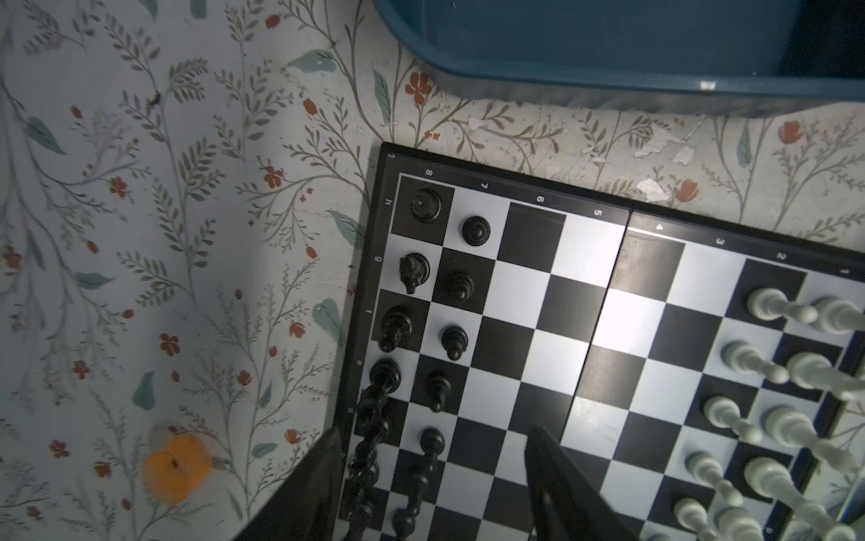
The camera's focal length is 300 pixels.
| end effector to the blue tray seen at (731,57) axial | 12.7 centimetres |
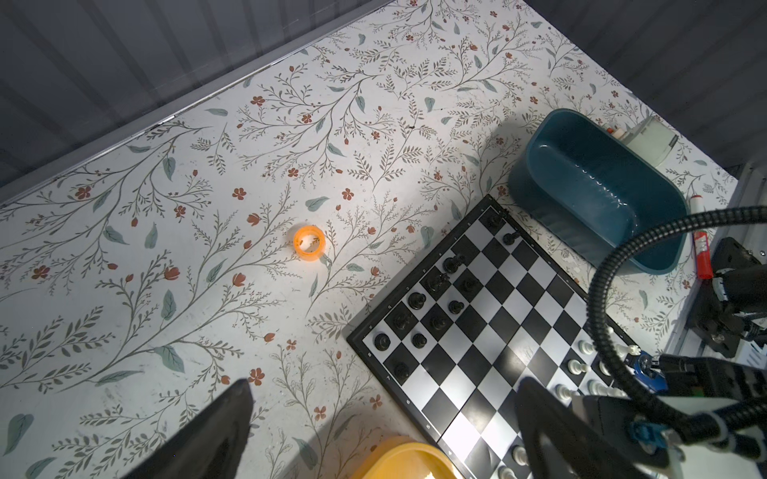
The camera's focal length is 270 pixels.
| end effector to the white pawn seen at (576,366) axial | 16.8 centimetres |
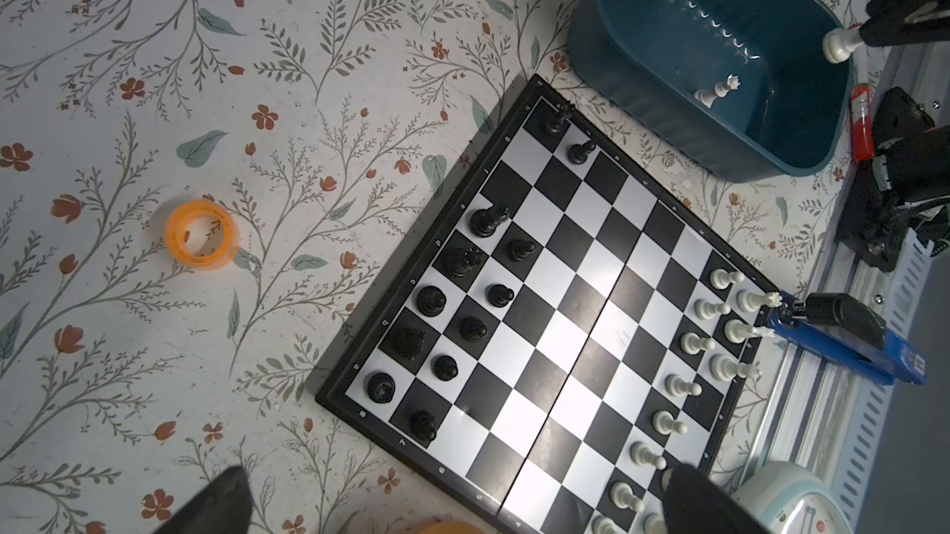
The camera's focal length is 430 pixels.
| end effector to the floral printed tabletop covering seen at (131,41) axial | 25.0 centimetres |
